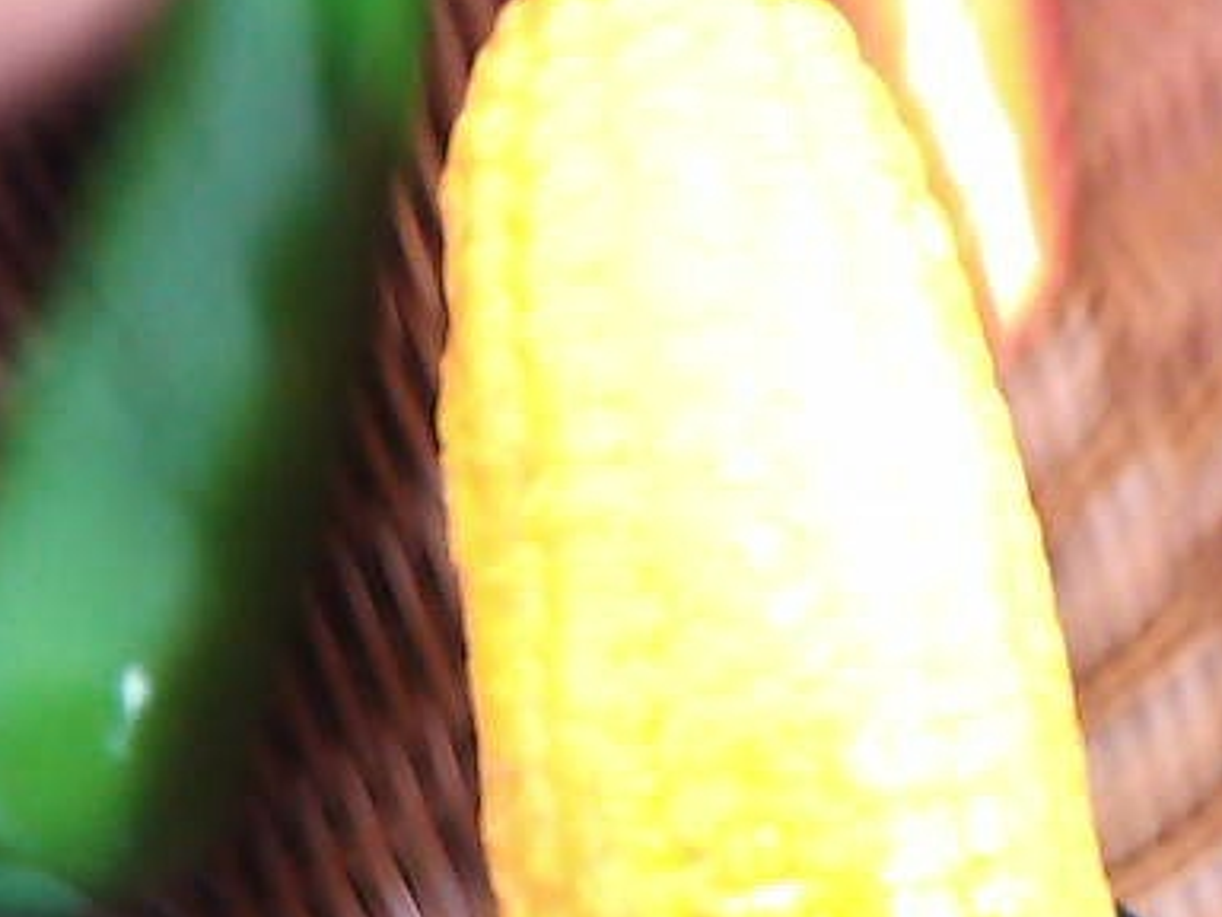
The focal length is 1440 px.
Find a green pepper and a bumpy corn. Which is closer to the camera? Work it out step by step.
Green pepper: at (122, 561), depth ≈ 13.5 cm
Bumpy corn: at (778, 724), depth ≈ 8.4 cm
Depths: 8.4 < 13.5
Closer to the camera: bumpy corn
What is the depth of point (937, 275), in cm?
10.2
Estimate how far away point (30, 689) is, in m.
0.132
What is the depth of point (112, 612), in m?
0.134
